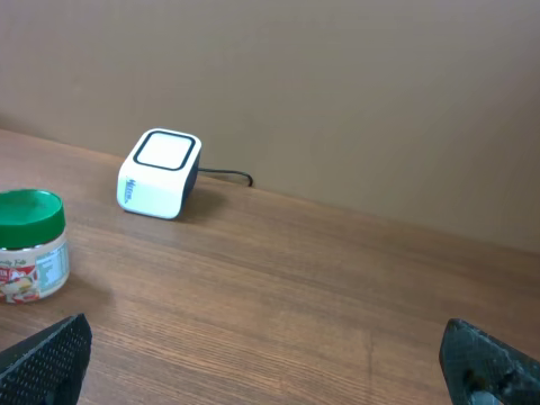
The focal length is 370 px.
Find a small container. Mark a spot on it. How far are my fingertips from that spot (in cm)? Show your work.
Where the fingertips would meet: pixel (264, 335), depth ≈ 9.5 cm
Small container: pixel (19, 221), depth ≈ 29.5 cm
Forward = object depth − fingertip depth = 29.5 − 9.5 = 20.0 cm
Right of the fingertips ≈ -20.0 cm
Down from the fingertips ≈ -1.9 cm
Straight-line distance = √(forward² + right² + down²) = √(20.0² + (-20.0)² + (-1.9)²) = 28.3 cm
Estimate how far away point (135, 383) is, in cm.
27.5
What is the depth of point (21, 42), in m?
0.618
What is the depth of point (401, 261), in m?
0.503
